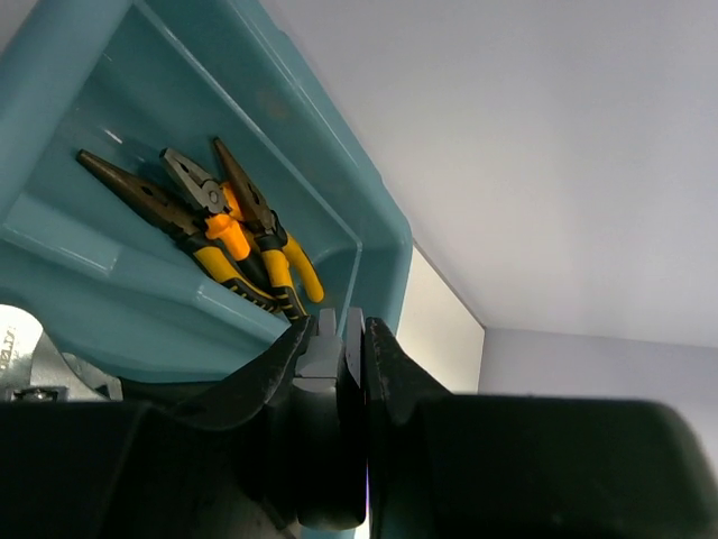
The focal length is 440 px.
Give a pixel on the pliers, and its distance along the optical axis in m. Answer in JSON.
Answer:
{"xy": [241, 240], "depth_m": 0.279}

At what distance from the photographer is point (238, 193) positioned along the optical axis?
276 mm

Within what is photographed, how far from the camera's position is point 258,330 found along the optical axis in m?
0.240

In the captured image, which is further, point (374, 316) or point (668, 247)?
point (668, 247)

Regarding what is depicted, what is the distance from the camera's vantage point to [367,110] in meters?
0.398

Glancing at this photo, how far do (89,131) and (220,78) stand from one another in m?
0.070

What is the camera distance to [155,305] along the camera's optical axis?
208 millimetres

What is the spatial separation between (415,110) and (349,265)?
5.88 inches

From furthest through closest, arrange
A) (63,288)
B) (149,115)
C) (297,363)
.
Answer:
(149,115), (63,288), (297,363)

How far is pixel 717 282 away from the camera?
586mm

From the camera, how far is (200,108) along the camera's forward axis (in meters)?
0.243

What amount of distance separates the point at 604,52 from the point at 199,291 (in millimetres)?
301

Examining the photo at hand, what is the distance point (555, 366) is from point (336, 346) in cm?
98.9

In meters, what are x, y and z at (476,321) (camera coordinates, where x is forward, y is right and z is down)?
(0.954, 0.265, 0.098)

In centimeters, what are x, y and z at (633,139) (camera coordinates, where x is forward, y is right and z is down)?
(36.4, 23.4, -11.5)

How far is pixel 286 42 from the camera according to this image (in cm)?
22.7

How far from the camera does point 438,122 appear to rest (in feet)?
1.297

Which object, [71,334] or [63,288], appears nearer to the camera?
[63,288]
